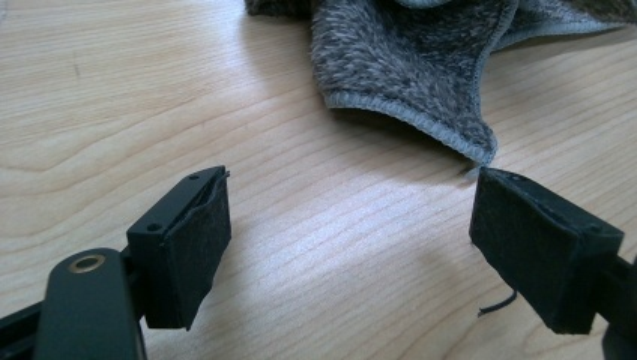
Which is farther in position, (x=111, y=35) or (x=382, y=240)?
(x=111, y=35)

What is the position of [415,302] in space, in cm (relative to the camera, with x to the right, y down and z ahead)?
(3.0, 3.8, 10.2)

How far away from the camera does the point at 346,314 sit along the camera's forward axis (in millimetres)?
99

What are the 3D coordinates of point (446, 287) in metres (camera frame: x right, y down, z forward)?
(0.041, 0.034, 0.104)

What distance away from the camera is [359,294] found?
102 mm

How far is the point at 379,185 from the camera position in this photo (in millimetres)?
122

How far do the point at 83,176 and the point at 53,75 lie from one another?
0.192 feet

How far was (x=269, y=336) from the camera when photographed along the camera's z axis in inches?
3.72

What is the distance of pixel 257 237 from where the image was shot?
0.358 feet

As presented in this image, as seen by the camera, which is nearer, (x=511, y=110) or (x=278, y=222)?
(x=278, y=222)

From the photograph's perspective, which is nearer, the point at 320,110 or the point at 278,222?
the point at 278,222

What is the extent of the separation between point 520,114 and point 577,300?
103mm

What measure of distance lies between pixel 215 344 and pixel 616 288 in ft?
0.310

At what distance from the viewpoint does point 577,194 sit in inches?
4.93

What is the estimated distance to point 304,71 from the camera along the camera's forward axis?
0.493 ft

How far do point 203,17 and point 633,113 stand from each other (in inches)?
8.31

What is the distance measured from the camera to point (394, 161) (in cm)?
12.8

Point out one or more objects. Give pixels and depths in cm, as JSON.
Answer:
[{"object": "grey cloth", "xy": [419, 68], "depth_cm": 13.0}]
